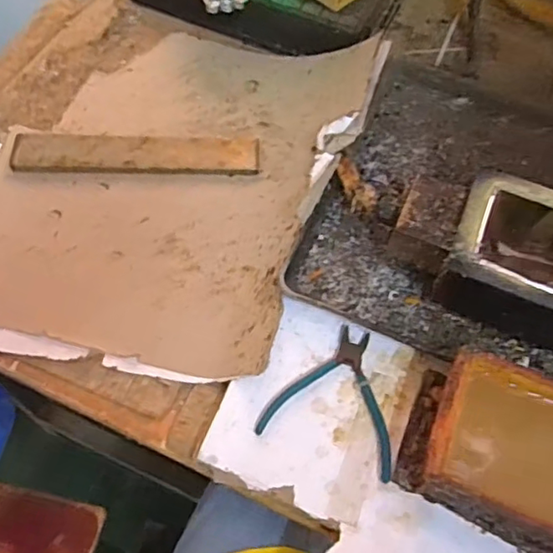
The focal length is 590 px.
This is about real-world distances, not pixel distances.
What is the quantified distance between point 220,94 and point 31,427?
32.51 inches

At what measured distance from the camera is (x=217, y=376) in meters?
0.591

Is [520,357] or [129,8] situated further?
[129,8]

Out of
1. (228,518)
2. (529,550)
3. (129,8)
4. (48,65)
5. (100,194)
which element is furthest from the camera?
(129,8)

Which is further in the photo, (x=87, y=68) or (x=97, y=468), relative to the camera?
(x=97, y=468)

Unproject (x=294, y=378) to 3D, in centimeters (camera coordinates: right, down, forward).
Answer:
(1.8, 10.2, 58.4)

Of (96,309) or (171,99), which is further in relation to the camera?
(171,99)

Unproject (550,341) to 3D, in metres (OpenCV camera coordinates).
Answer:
(0.278, 0.066, 0.595)

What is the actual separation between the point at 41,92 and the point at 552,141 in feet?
2.227

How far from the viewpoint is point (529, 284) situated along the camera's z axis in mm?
551

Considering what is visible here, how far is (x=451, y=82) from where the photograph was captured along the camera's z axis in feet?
2.625

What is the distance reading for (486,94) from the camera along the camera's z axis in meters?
0.796

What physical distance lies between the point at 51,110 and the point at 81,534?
21.07 inches

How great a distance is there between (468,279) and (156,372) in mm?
325

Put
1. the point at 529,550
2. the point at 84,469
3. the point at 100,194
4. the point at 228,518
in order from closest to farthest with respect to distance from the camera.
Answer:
the point at 529,550 → the point at 228,518 → the point at 100,194 → the point at 84,469

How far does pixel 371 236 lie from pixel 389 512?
29.9 centimetres

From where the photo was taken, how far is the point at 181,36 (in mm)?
845

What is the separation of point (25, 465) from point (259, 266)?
2.807 ft

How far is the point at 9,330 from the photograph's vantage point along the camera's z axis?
0.612 m

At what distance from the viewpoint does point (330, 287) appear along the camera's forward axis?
2.080 ft

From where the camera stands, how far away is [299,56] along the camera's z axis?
2.712 feet

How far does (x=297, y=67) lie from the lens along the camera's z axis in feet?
2.670

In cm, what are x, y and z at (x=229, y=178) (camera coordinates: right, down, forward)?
(-5.8, -12.2, 73.0)
